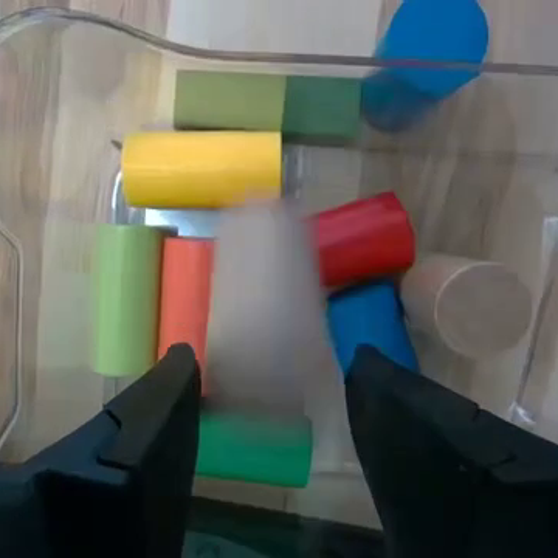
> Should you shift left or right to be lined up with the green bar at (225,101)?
left
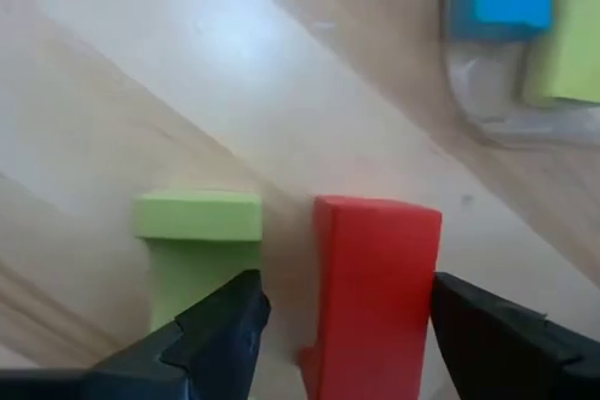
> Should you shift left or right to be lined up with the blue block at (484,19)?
right
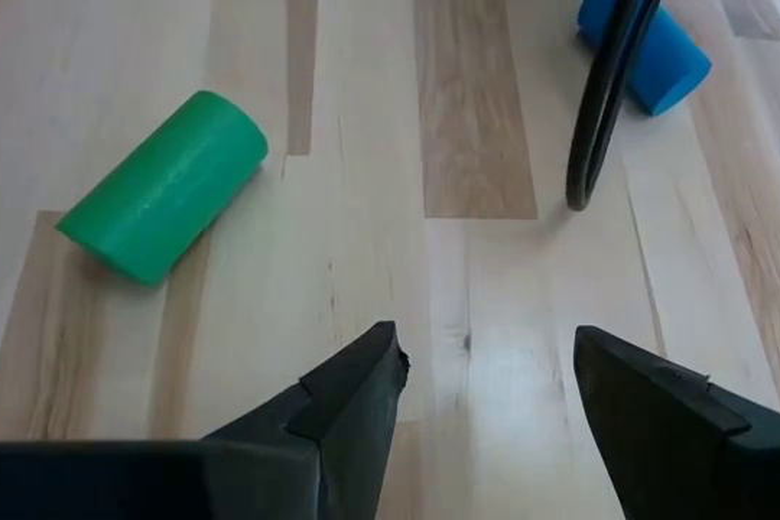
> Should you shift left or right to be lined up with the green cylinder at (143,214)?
left
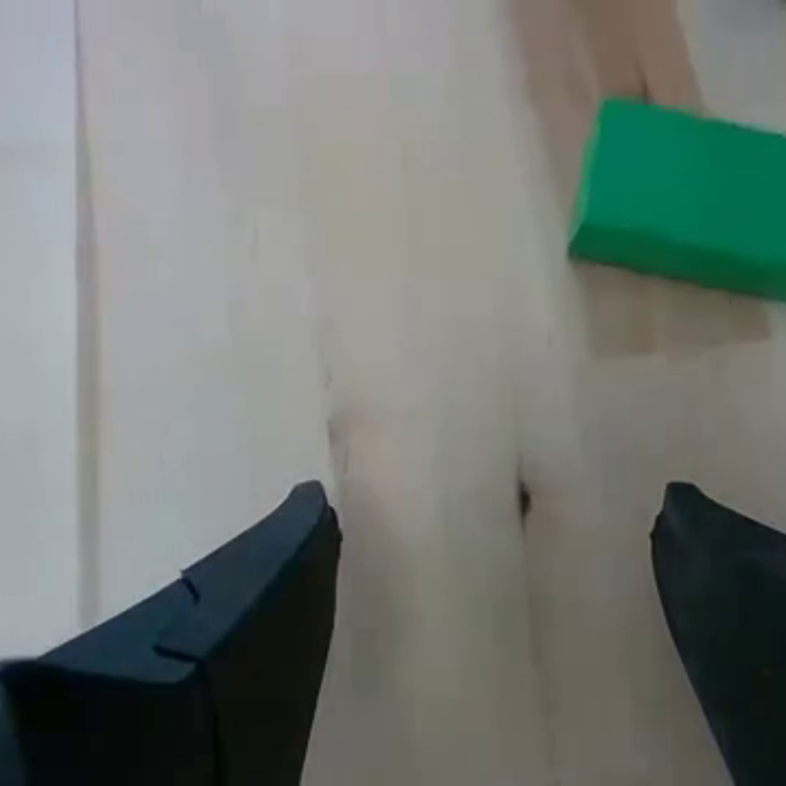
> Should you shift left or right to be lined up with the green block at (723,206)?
right
